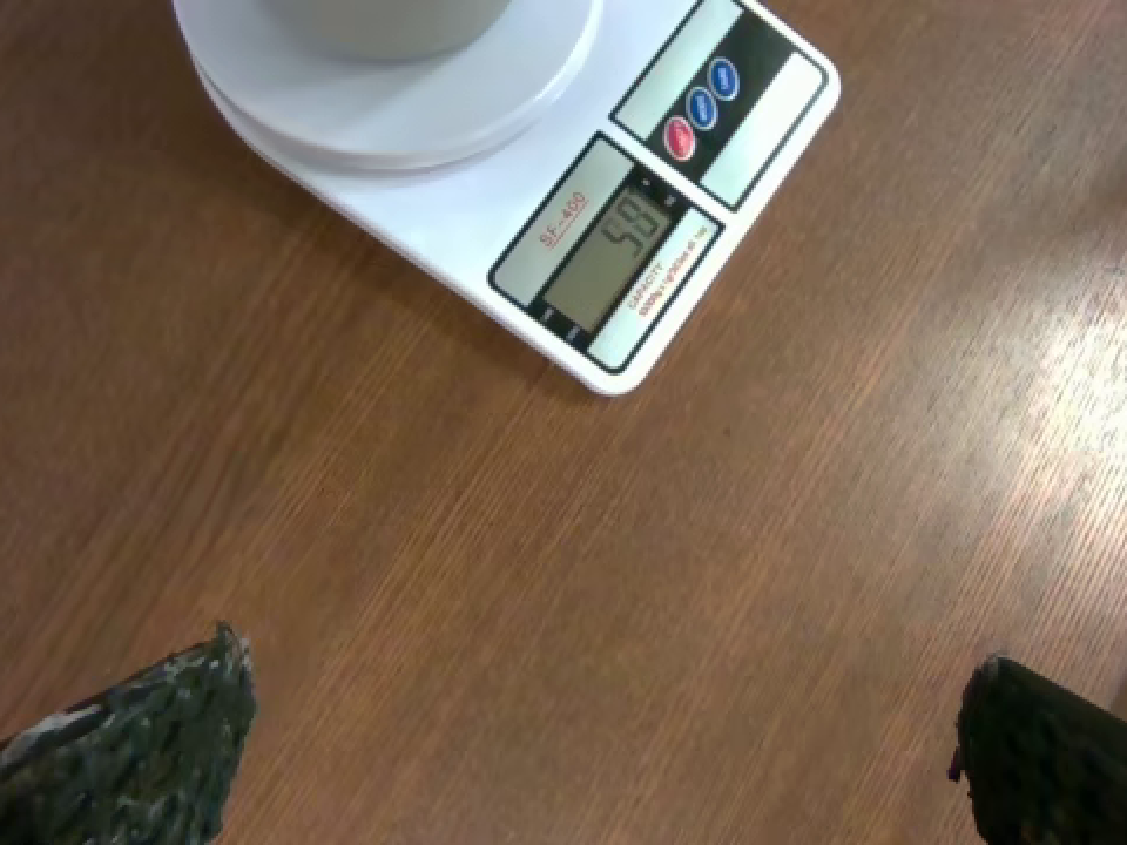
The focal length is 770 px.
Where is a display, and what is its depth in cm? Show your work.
Pixel: (635, 224)
Endpoints: (567, 315), (652, 202)
Size in pixels = sqrt((652 - 567)^2 + (315 - 202)^2) = 141 px
True size ≈ 5.0 cm
Distance from the camera = focal length * true size / size in pixels = 770 * 5.0 / 141 = 27.3 cm
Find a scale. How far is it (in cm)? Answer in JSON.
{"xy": [562, 160], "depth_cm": 26.3}
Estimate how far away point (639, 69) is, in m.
0.271
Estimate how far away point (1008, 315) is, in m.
0.289
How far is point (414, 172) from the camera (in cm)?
25.5
